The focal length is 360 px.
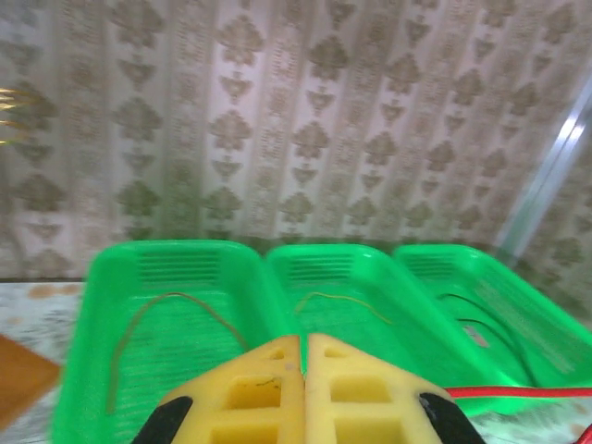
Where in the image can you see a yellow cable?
(345,298)

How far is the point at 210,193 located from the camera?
2.084ft

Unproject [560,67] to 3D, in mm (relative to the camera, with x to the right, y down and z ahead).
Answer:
(510, -302, 697)

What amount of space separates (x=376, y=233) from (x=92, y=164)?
551 mm

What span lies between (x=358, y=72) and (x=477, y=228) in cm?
49.6

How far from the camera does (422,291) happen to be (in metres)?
0.635

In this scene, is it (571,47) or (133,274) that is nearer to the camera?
(133,274)

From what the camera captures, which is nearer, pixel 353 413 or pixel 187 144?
pixel 353 413

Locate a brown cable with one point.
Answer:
[176,294]

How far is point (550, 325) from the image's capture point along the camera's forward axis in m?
0.673

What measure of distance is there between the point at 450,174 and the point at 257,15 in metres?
0.489

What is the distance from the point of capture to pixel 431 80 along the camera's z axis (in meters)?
0.639

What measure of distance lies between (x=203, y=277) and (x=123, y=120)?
293mm

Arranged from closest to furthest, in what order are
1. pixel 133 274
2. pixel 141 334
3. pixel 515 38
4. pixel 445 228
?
pixel 141 334 → pixel 133 274 → pixel 515 38 → pixel 445 228

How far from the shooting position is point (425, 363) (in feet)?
1.934

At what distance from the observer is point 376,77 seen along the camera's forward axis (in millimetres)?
610

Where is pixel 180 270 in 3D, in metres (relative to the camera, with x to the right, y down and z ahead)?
(-0.209, 0.085, 0.636)

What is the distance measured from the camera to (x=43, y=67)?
1.575ft

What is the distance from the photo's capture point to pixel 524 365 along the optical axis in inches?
25.81
